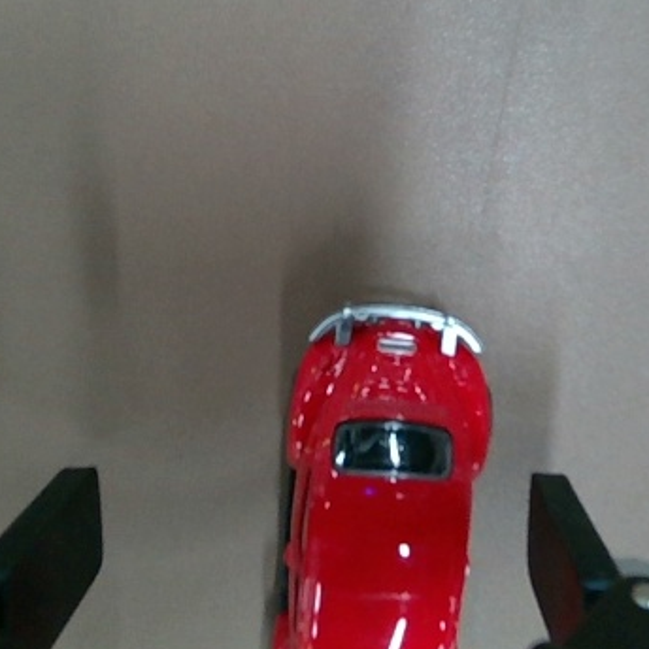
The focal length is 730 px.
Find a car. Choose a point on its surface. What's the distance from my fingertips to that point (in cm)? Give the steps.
Where the fingertips would meet: at (322, 491), depth ≈ 16.4 cm
Car: at (389, 429), depth ≈ 15.0 cm
Ahead = object depth − fingertip depth = 15.0 − 16.4 = -1.4 cm
Right of the fingertips ≈ 1.5 cm
Down from the fingertips ≈ -1.8 cm
Total distance = √(ahead² + right² + down²) = √((-1.4)² + 1.5² + (-1.8)²) = 2.7 cm
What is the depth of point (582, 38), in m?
0.174
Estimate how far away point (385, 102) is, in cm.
17.4
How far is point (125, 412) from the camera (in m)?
0.181
